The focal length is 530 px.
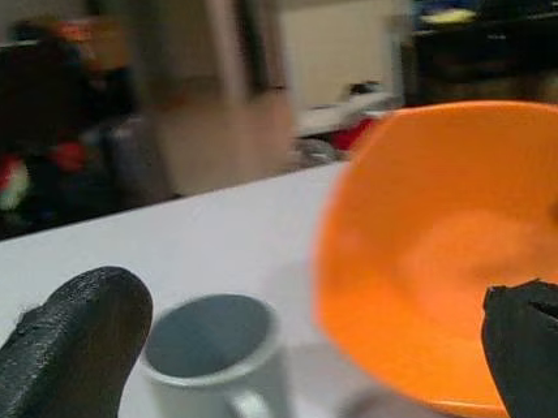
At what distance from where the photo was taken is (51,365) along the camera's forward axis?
65mm

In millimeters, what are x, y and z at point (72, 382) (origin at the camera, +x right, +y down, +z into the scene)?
(-26, 22, 66)

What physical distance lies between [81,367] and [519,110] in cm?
31.5

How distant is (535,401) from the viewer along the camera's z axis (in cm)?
8.1

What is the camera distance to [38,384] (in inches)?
2.41

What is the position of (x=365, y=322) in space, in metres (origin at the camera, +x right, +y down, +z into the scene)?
(0.053, 0.070, 0.321)

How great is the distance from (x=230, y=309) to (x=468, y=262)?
0.525ft

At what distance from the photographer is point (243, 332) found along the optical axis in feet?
1.04

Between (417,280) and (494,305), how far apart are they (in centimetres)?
26.8

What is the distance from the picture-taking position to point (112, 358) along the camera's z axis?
0.08m

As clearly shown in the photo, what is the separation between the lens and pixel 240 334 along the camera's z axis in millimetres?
319

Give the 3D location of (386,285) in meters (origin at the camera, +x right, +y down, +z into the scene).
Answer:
(0.070, 0.052, 0.349)

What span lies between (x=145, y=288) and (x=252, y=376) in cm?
16.9

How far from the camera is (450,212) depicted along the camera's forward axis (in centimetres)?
36.3

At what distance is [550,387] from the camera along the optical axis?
0.08 m

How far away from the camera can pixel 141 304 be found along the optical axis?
0.10 m

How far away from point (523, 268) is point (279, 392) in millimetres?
173
